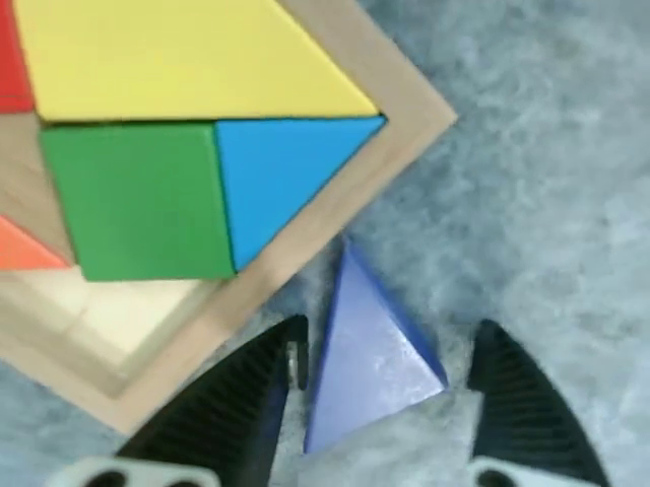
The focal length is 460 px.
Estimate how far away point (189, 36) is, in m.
0.087
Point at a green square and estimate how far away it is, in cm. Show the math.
Pixel: (138, 185)
Endpoints: (62, 204), (222, 199)
Span in the image = sqrt((222 - 62)^2 + (204 - 199)^2) = 160 px
Physical span: about 3.5 cm
Depth = focal length * physical span / span in the image = 460 * 3.5 / 160 = 10.1 cm
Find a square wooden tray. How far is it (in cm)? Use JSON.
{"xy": [114, 347], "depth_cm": 12.4}
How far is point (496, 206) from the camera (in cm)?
10.9
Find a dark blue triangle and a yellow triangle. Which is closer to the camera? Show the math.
Dark blue triangle: pixel (380, 365), depth: about 11.7 cm
Yellow triangle: pixel (109, 60), depth: about 8.8 cm
Depths: 8.8 < 11.7
Answer: yellow triangle
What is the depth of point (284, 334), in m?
0.111
